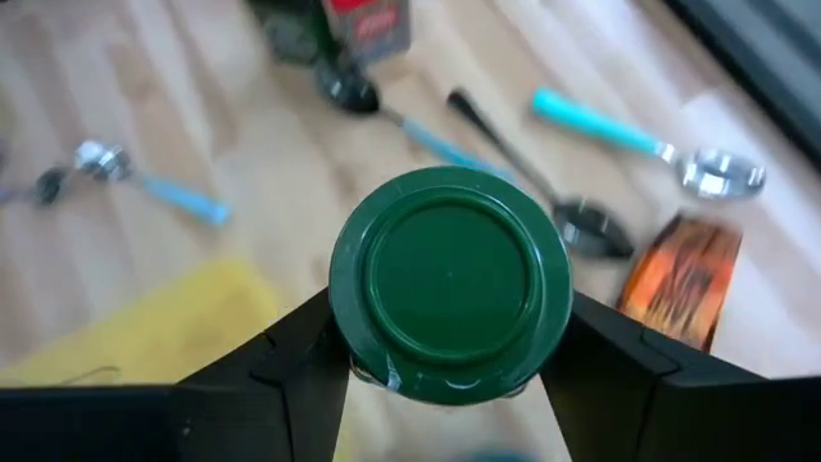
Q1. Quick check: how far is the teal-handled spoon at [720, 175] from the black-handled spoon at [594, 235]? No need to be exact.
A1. 12 centimetres

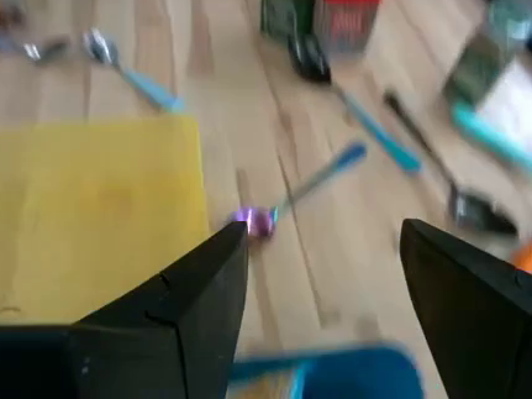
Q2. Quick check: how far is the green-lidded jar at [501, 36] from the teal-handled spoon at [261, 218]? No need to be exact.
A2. 28 centimetres

